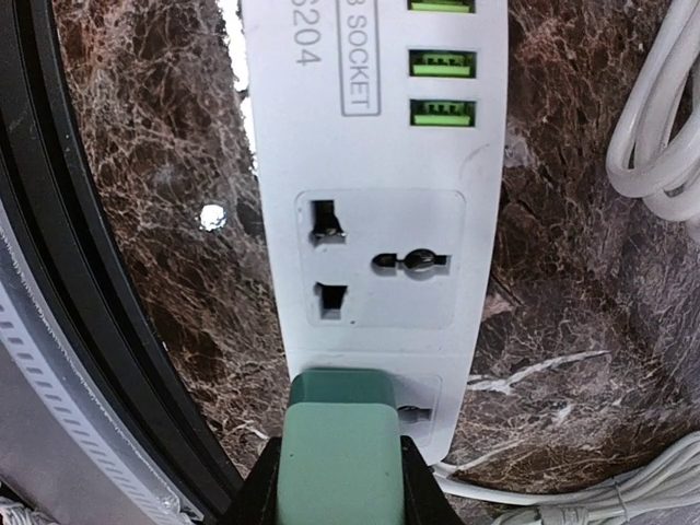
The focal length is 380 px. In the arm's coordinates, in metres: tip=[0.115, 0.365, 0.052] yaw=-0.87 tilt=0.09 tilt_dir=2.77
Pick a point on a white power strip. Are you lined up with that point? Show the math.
White power strip: pixel (377, 95)
Where the gripper would land: (350, 353)
Offset right in the picture ≈ 0.006 m
Offset up in the picture ≈ 0.088 m
Picture right, in the arm's axes = (cos(yaw), sin(yaw)) = (cos(-0.87), sin(-0.87)) = (0.645, -0.764)
Picture up, in the arm's axes = (-sin(yaw), cos(yaw)) = (0.764, 0.645)
Move = offset right × picture right + offset up × picture up = 0.006 × (0.645, -0.764) + 0.088 × (0.764, 0.645) = (0.071, 0.052) m
New position = tip + move = (0.115, 0.365) + (0.071, 0.052) = (0.186, 0.417) m
Distance to move = √(0.071² + 0.052²) = 0.088 m
Lined up (within 0.02 m)? 0.088 ≥ 0.02, so no
